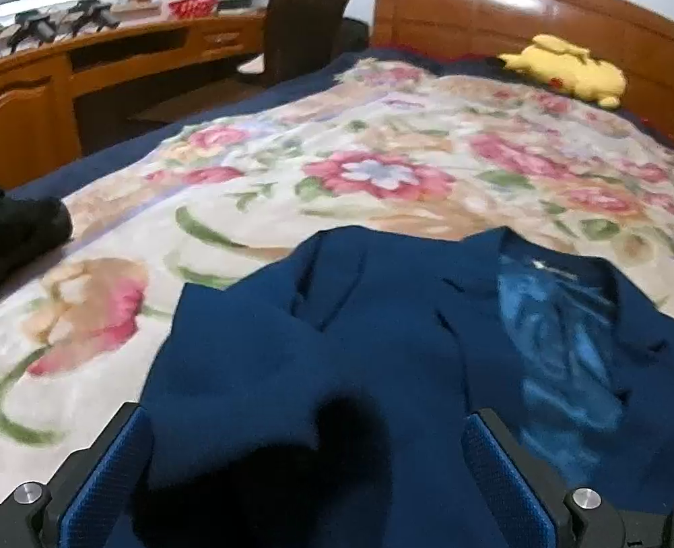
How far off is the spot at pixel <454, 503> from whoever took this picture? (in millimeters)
184
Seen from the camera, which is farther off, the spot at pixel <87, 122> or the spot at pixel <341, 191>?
spot at pixel <87, 122>
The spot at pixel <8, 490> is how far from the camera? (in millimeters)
168
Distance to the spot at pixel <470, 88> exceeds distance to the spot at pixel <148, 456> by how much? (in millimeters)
1068
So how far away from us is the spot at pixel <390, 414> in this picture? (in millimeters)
220
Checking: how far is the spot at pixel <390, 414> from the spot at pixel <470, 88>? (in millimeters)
1221
